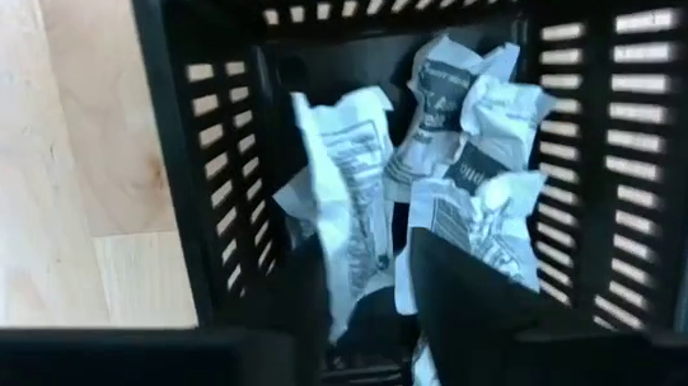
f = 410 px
Is the direct distance between the long white packet at (447, 67) and the gripper's fingertips over 26 mm?
yes

Which is farther from the gripper's fingertips, the black basket at (271, 18) or the crinkled white packet at (477, 221)?
the black basket

